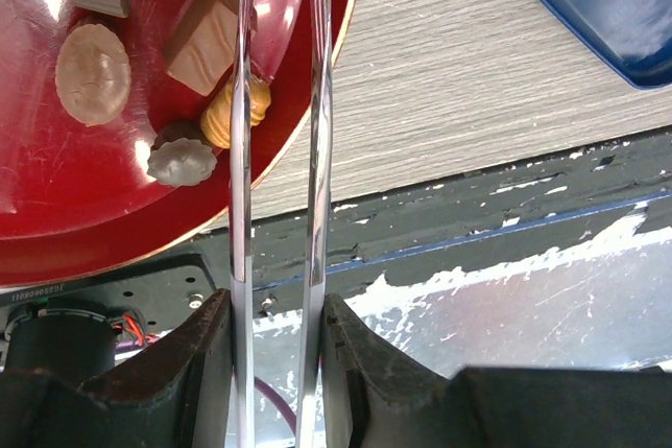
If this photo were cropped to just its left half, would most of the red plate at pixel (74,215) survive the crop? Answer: yes
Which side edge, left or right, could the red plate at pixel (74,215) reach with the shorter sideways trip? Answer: left
